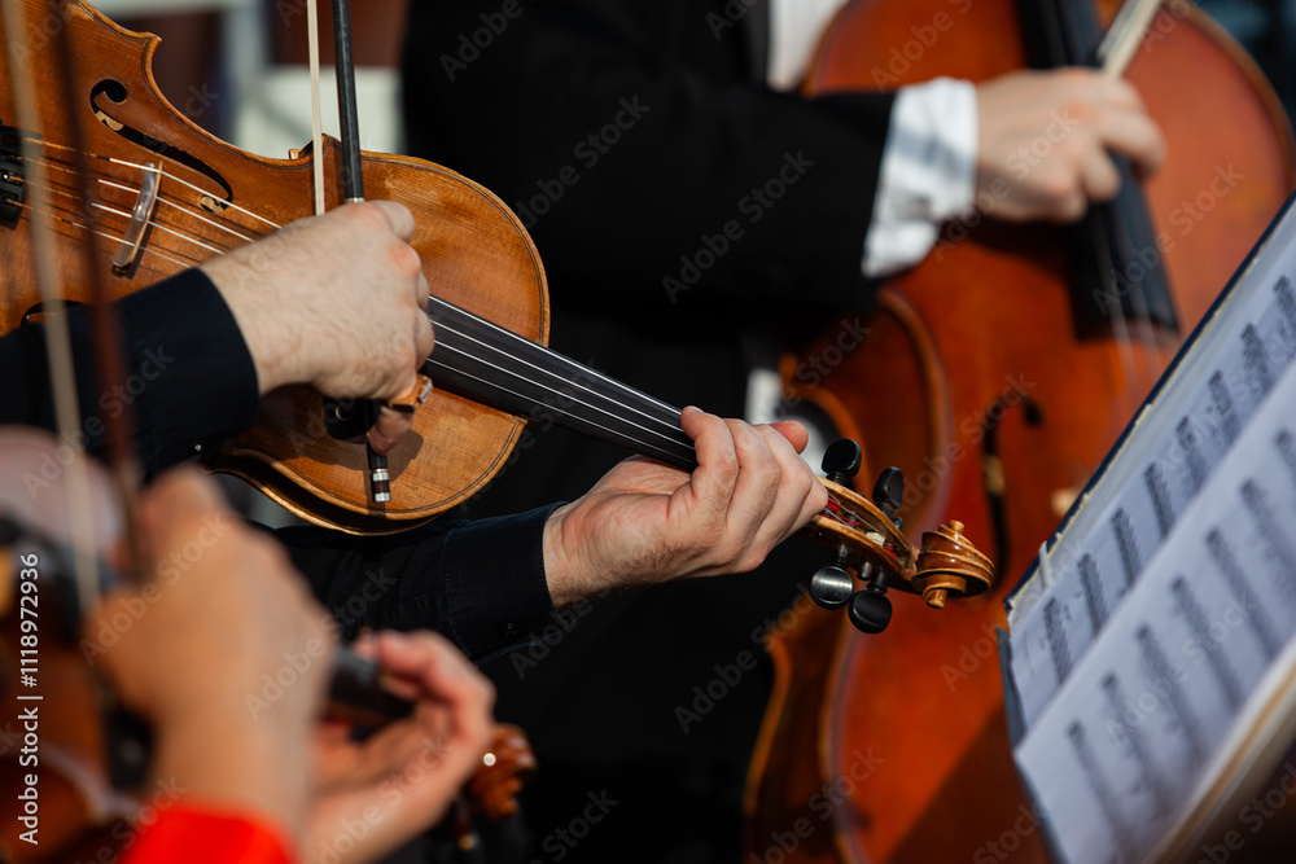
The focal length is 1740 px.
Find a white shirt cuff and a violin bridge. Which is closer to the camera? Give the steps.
White shirt cuff: pixel (922, 174), depth ≈ 90.3 cm
Violin bridge: pixel (138, 222), depth ≈ 61.1 cm
Depths: 61.1 < 90.3
Closer to the camera: violin bridge
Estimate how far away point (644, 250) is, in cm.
89.0
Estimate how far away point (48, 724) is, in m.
0.462
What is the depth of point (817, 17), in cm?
96.4
